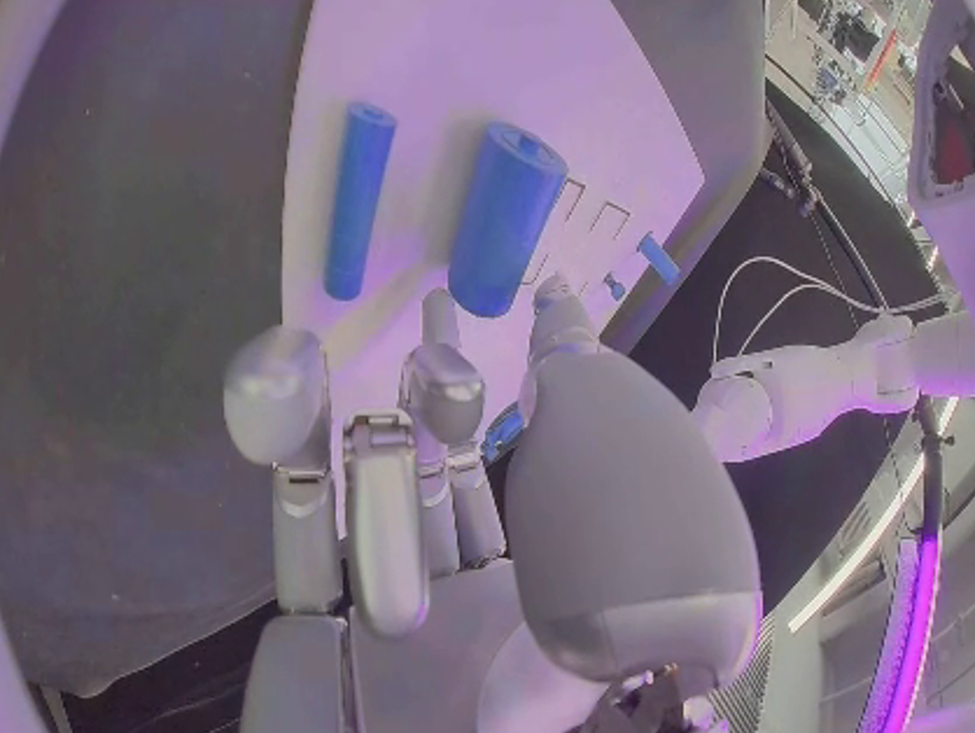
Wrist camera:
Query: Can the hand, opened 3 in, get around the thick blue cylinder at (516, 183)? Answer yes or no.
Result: yes
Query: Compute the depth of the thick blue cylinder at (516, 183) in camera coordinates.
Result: 9.9 cm
